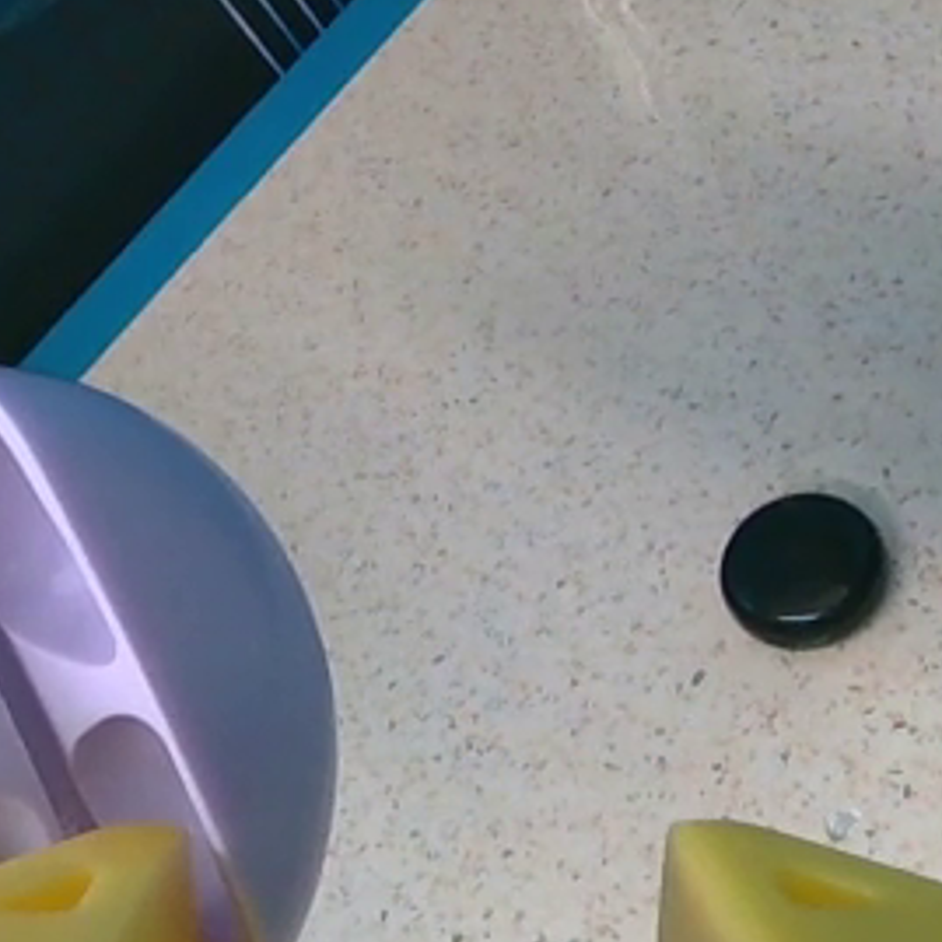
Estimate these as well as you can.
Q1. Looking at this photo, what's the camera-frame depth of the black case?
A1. Approx. 39.7 cm

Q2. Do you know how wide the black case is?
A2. Approx. 4.8 cm

